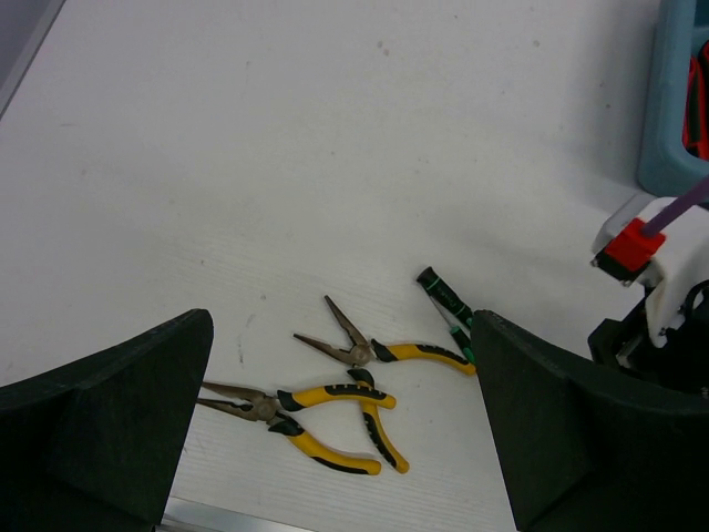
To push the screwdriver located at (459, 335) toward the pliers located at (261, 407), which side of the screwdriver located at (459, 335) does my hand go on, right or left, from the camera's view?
right
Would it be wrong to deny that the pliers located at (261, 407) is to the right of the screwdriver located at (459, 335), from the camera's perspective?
no
